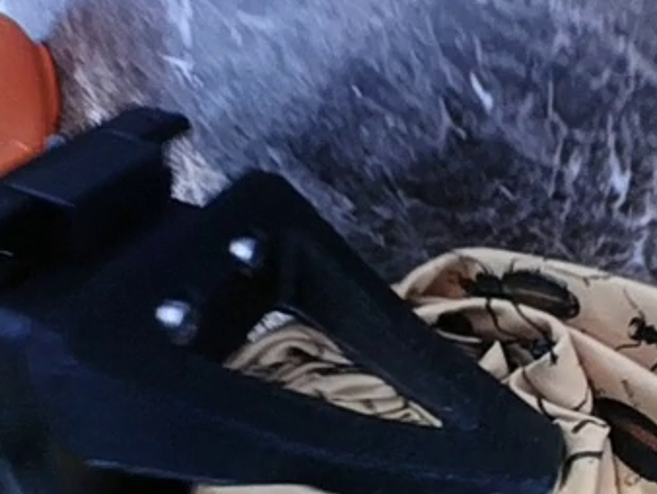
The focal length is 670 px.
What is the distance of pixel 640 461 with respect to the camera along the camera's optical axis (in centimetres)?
10.0

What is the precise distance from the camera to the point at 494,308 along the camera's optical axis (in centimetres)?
12.4

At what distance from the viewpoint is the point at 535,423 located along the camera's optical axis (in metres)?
0.101

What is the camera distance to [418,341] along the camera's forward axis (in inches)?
4.39

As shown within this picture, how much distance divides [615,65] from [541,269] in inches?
1.57

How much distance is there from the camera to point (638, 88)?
0.093 m

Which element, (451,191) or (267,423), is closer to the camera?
(267,423)

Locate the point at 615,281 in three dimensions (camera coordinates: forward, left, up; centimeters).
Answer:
(10.5, -4.8, -0.6)

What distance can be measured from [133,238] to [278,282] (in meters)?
0.028

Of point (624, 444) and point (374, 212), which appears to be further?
point (374, 212)

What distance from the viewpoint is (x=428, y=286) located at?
0.433ft

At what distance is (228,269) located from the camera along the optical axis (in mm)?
109

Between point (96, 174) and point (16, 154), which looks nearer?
point (96, 174)

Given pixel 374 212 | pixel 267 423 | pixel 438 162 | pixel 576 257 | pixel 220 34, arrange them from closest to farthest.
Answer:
pixel 267 423, pixel 576 257, pixel 438 162, pixel 374 212, pixel 220 34

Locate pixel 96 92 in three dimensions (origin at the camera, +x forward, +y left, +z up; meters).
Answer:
(0.279, 0.103, 0.069)

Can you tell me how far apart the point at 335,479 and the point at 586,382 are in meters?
0.049

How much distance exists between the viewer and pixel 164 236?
0.110 meters

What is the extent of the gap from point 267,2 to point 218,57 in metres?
0.031

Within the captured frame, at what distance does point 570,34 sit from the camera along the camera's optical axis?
0.329ft

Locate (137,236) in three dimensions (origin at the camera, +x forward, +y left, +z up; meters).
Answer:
(0.111, 0.033, 0.002)

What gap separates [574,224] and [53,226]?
8.7 centimetres

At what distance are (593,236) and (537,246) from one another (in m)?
0.013

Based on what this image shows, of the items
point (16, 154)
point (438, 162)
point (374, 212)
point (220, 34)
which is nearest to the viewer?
point (438, 162)
